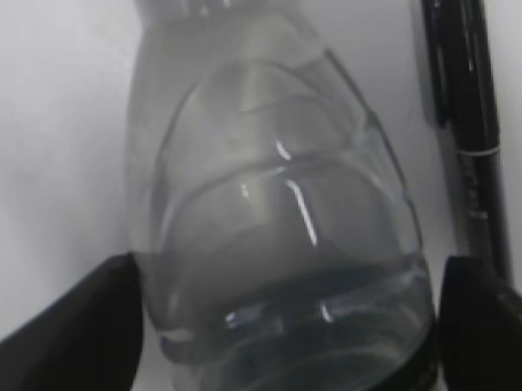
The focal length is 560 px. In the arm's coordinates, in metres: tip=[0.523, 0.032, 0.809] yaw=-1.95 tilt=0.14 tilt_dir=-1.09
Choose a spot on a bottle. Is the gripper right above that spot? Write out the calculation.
Bottle: pixel (277, 271)
Going straight down, the gripper lands at: (289, 313)
Gap right in the picture ~ -0.004 m
Gap up in the picture ~ 0.016 m
Picture right, in the arm's axes = (cos(yaw), sin(yaw)) = (cos(-1.95), sin(-1.95)) = (-0.370, -0.929)
Picture up, in the arm's axes = (-sin(yaw), cos(yaw)) = (0.929, -0.370)
Move = gap right * picture right + gap up * picture up = -0.004 * (-0.370, -0.929) + 0.016 * (0.929, -0.370) = (0.016, -0.002) m
New position = tip + move = (0.523, 0.032) + (0.016, -0.002) = (0.539, 0.030) m
Distance to move = sqrt(0.016**2 + (-0.002)**2) = 0.016 m
Lined up (within 0.02 m)? 0.016 < 0.02, so yes
